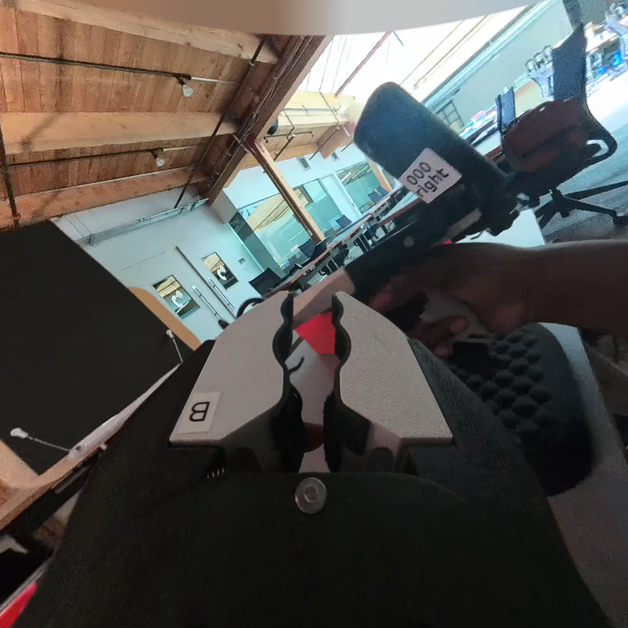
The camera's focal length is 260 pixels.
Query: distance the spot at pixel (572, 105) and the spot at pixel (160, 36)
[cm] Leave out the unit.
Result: 326
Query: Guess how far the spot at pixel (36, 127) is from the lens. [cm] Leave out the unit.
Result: 254
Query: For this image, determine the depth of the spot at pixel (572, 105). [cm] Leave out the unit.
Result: 138
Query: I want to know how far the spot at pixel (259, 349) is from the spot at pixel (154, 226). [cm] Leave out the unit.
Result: 589
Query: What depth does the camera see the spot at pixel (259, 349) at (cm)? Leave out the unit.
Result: 9
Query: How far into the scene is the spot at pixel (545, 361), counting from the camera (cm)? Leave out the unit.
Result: 22
